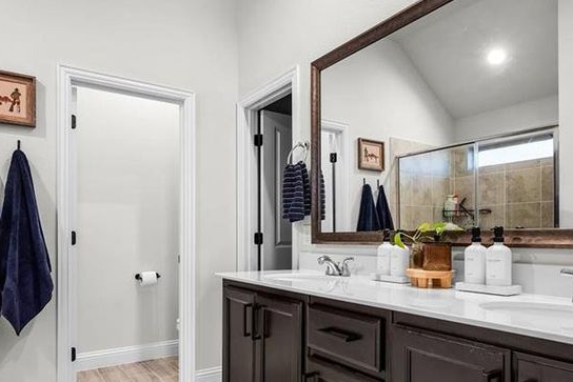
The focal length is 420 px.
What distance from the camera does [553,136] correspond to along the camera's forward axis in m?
1.39

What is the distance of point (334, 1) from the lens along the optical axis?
2.39 meters

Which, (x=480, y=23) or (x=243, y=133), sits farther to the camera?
(x=243, y=133)

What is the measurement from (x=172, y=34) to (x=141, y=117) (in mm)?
934

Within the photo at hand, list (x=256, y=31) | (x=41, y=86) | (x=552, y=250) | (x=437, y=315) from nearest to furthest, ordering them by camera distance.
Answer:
(x=437, y=315), (x=552, y=250), (x=41, y=86), (x=256, y=31)

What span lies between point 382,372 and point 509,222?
2.37 ft

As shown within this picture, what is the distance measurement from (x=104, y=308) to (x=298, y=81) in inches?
94.4

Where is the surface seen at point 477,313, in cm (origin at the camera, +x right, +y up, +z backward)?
(47, -31, -102)

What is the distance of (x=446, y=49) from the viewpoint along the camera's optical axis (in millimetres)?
1788

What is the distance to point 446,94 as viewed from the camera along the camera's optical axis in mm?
1758

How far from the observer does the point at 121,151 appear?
3.57 meters

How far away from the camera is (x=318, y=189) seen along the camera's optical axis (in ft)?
7.78

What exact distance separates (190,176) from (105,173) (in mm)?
971

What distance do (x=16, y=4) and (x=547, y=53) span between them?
8.94ft

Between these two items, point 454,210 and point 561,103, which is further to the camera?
point 454,210

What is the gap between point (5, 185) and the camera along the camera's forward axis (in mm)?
2301

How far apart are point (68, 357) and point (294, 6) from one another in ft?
8.39

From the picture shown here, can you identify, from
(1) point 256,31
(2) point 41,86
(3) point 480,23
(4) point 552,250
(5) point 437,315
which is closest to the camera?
(5) point 437,315

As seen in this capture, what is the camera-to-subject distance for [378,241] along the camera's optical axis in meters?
2.00

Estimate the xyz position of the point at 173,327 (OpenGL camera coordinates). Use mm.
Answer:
(-1042, -1262, -3678)

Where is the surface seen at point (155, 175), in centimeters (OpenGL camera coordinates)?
(-117, 13, -371)

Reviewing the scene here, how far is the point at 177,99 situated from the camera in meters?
3.00

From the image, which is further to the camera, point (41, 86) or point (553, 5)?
point (41, 86)
